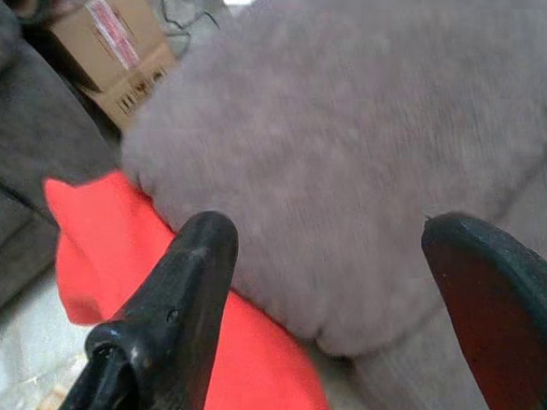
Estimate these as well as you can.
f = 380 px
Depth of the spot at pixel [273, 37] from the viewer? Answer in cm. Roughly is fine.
About 28 centimeters from the camera.
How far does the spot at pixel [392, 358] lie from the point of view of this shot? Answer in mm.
293 millimeters.
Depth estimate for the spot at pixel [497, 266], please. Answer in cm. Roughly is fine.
About 7 centimeters.
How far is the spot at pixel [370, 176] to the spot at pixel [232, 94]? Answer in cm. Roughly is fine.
Roughly 11 centimeters.
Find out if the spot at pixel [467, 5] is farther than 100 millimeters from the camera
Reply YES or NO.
YES
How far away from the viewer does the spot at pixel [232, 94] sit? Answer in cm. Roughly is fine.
Depth: 26 centimeters.
